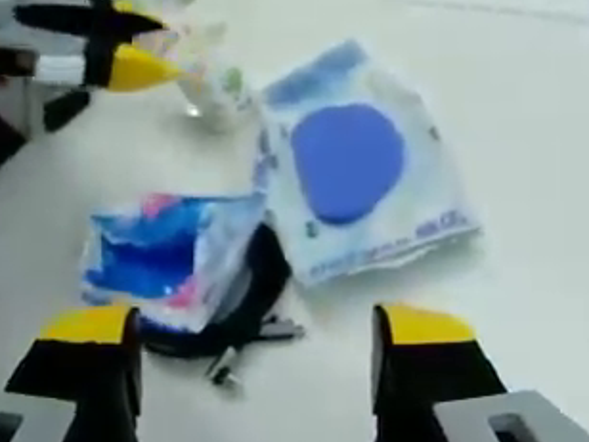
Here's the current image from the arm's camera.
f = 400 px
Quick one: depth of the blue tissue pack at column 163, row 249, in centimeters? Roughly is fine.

~24 centimeters

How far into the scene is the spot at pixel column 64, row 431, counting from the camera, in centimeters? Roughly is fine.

~6 centimeters

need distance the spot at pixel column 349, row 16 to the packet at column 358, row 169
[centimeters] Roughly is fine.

~25 centimeters

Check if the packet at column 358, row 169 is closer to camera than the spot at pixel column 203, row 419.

nope

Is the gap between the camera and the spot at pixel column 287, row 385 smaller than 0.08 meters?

nope

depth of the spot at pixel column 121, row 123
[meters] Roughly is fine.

~0.48 meters

